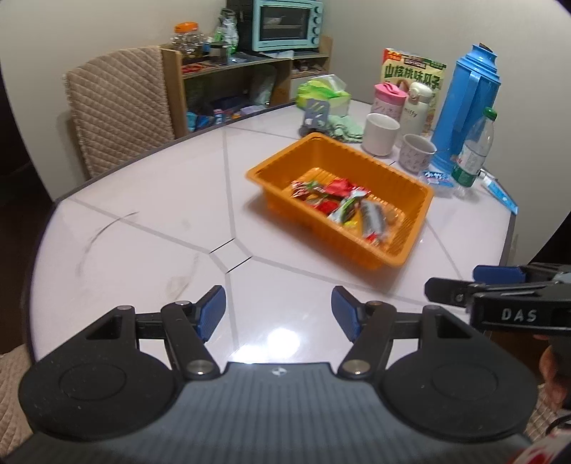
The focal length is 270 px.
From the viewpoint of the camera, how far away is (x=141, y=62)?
2.774ft

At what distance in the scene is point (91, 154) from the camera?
2.981 ft

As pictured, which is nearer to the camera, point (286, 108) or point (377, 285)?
point (377, 285)

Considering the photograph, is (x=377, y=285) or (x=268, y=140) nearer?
(x=377, y=285)

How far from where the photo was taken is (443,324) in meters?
0.077

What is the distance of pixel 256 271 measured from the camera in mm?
380

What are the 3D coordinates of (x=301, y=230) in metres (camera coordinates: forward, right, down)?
(0.438, 0.037, 0.008)

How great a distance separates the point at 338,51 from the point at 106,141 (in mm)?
1272

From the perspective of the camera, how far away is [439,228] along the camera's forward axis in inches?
18.09

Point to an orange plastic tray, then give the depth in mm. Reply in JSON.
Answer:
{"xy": [357, 246], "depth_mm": 344}

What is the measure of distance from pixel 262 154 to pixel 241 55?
84.9cm

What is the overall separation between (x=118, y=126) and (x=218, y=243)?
91.3 cm

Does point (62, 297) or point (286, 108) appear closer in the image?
point (62, 297)

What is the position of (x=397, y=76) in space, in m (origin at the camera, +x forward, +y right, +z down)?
(0.639, 0.348, -0.436)

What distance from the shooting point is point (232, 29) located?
41.25 inches

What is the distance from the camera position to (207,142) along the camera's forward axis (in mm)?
610

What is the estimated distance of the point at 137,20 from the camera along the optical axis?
0.834 m

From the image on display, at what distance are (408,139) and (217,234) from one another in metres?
0.498
